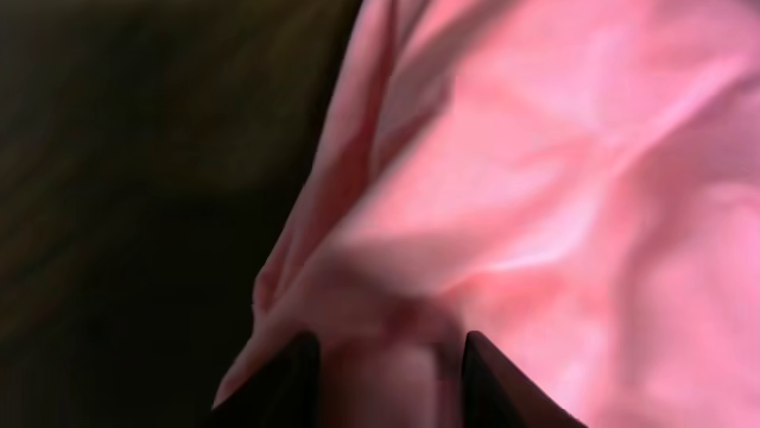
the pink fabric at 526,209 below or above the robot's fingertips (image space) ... Above.
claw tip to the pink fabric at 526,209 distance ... 0.067 m.
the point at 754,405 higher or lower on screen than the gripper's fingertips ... Lower.
